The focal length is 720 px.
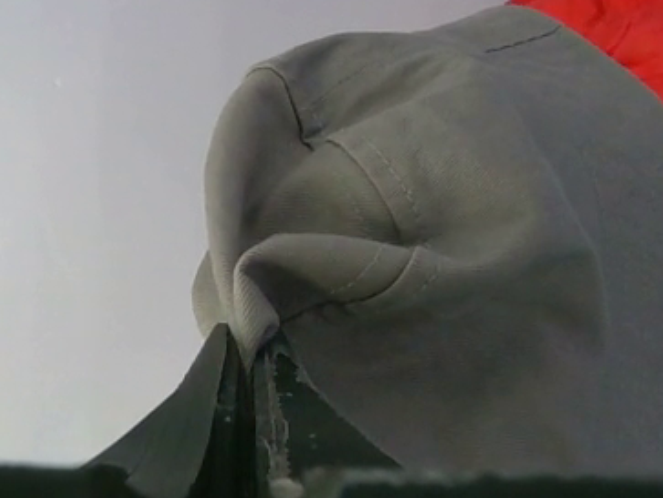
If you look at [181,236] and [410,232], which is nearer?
[410,232]

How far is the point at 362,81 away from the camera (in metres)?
0.189

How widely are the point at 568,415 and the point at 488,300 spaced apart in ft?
0.111

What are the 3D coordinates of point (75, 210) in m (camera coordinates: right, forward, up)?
(-0.292, 0.791, 0.044)

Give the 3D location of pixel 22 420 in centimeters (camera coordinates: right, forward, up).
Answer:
(-34.8, 77.9, -19.5)

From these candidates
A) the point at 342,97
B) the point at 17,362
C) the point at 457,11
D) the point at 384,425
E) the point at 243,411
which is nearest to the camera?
the point at 243,411

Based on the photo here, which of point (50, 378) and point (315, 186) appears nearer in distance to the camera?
point (315, 186)

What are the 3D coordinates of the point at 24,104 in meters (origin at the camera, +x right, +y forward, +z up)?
(-0.346, 0.770, 0.163)

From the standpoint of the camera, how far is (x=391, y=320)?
0.527 feet

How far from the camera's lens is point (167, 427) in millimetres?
84

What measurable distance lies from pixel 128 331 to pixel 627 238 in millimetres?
696

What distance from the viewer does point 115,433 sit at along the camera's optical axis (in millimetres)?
811

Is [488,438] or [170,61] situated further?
[170,61]

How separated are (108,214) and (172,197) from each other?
0.076 m

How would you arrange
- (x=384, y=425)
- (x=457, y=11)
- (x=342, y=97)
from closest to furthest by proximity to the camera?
(x=384, y=425), (x=342, y=97), (x=457, y=11)

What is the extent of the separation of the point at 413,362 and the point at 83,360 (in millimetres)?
711

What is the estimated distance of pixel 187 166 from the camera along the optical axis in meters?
0.829

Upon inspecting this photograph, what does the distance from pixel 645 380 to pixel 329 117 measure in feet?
0.335

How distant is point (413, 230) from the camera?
6.87 inches

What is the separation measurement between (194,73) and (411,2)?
0.294 meters

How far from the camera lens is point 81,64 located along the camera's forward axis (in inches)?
31.01

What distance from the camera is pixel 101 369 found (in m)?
0.804

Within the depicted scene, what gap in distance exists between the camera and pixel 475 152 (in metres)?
0.178
